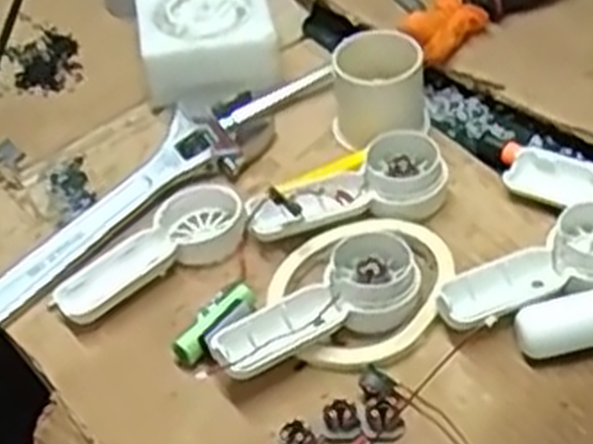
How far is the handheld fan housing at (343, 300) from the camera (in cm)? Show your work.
Opposite edges: (208, 345), (421, 272)
Real span ≈ 11.1 cm
Apparent span = sqrt((421 - 208)^2 + (345 - 272)^2) = 225 px
Focal length ≈ 1070 px
Depth = focal length * real span / apparent span = 1070 * 11.1 / 225 = 52.8 cm
